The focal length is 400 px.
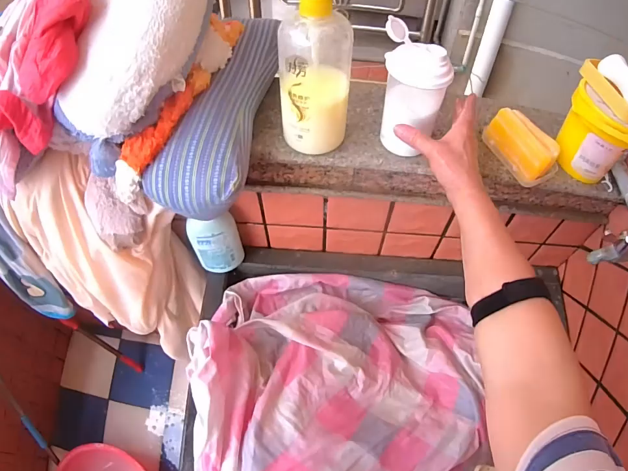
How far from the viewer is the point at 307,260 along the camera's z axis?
0.750 metres

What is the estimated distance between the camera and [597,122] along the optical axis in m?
0.422

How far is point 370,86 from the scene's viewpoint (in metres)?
0.592

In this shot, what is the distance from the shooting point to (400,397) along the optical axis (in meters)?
0.658

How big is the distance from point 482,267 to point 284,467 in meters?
0.406

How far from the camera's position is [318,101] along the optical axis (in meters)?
0.460

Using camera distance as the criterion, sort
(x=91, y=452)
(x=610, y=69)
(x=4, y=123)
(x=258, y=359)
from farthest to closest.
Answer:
1. (x=91, y=452)
2. (x=258, y=359)
3. (x=610, y=69)
4. (x=4, y=123)

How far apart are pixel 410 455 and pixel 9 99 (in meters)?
0.772

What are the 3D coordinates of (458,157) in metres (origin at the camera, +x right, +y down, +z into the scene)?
(0.159, -0.087, 0.415)

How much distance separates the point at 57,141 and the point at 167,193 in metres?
0.195

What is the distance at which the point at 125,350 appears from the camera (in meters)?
1.344

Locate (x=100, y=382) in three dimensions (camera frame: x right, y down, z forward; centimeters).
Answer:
(-79.6, 53.5, 124.8)

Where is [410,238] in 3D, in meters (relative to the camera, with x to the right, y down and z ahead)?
(0.172, 0.005, 0.702)

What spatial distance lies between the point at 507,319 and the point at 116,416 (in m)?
1.418

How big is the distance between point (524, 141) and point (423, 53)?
0.656 feet

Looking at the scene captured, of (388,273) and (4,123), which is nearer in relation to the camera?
(4,123)

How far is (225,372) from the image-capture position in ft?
1.786

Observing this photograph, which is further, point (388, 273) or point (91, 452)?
point (91, 452)

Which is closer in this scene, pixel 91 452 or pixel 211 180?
pixel 211 180

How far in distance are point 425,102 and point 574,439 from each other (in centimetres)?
40.4

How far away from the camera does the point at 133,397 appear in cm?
126.1

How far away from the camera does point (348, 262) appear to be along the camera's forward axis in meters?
0.752

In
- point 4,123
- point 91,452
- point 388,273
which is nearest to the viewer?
point 4,123
